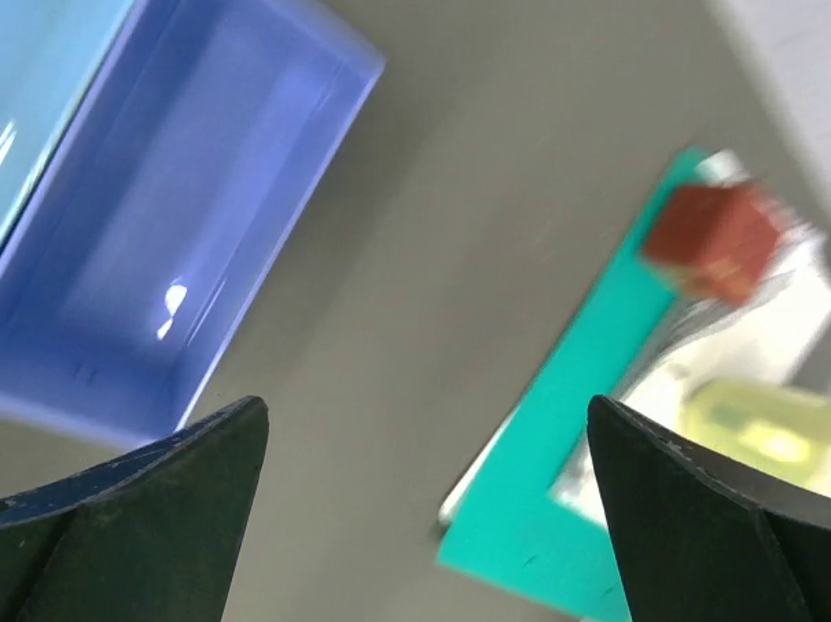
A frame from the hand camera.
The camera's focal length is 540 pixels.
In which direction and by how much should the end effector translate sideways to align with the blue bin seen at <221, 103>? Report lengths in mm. Left by 95 mm
